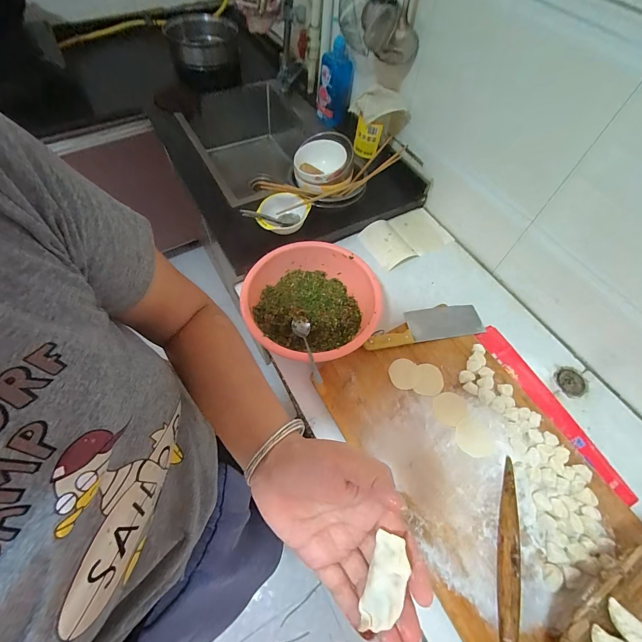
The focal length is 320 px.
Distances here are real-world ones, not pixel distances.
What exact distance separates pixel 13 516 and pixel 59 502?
0.065ft

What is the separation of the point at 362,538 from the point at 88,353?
230 mm

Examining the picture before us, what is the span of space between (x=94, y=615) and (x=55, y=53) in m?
1.70

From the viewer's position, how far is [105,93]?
3.883ft

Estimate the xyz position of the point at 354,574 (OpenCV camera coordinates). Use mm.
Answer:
(24, 182, 232)

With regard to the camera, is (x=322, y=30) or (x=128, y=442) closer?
(x=128, y=442)

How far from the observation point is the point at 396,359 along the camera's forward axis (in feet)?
2.26

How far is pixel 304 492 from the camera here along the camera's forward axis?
234mm

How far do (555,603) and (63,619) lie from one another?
649 millimetres

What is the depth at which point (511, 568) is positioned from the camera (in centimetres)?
49.8

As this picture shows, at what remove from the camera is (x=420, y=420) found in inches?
24.78

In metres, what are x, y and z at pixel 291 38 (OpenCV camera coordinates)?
(-0.098, -0.936, 1.070)

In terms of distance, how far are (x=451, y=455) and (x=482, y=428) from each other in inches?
3.31

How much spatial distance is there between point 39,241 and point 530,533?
74.8 cm

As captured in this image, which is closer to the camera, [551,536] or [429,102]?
[551,536]

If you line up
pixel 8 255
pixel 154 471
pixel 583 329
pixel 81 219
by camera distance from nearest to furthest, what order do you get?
pixel 8 255 < pixel 81 219 < pixel 154 471 < pixel 583 329

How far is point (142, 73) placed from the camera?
3.611 ft

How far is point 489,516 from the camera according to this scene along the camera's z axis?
55.5 centimetres

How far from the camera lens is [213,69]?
1.14 metres

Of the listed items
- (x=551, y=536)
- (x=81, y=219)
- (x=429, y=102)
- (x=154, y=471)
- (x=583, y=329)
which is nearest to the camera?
(x=81, y=219)

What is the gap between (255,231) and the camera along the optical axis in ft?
3.31

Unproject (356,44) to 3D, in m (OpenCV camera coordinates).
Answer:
(0.096, -0.751, 0.877)

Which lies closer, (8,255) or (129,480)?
(8,255)
